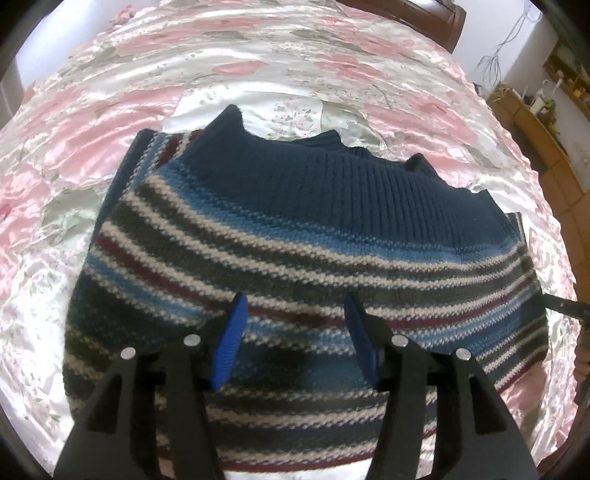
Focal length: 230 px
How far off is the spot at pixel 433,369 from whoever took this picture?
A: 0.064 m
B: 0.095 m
A
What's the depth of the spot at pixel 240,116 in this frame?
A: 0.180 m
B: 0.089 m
A
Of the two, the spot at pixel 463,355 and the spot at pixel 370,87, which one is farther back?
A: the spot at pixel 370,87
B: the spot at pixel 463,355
A
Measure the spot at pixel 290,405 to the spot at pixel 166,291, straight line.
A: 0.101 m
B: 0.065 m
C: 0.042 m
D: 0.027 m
A
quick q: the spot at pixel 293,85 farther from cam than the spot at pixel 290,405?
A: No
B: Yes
B
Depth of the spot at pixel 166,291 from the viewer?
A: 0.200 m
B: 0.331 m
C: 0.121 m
C
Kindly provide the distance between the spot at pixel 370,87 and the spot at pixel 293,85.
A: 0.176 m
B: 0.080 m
A
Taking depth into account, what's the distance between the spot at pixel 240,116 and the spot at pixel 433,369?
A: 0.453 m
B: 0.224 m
B
